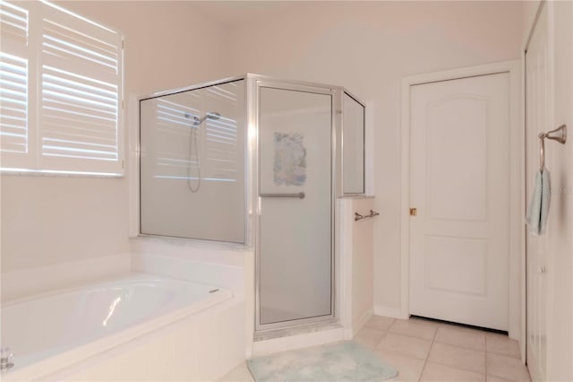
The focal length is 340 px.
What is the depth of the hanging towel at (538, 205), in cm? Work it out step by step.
Edge pixels: (546, 168), (533, 234)
Real size ≈ 25.5 cm
Size in pixels = √((546 − 533)² + (234 − 168)²) = 67 px
Distance from the camera = focal length × real size / size in pixels = 340 × 25.5 / 67 = 129.4 cm
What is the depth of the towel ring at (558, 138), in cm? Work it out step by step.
Edge pixels: (565, 124), (540, 170)
Real size ≈ 19.7 cm
Size in pixels = √((565 − 540)² + (170 − 124)²) = 52 px
Distance from the camera = focal length × real size / size in pixels = 340 × 19.7 / 52 = 128.8 cm
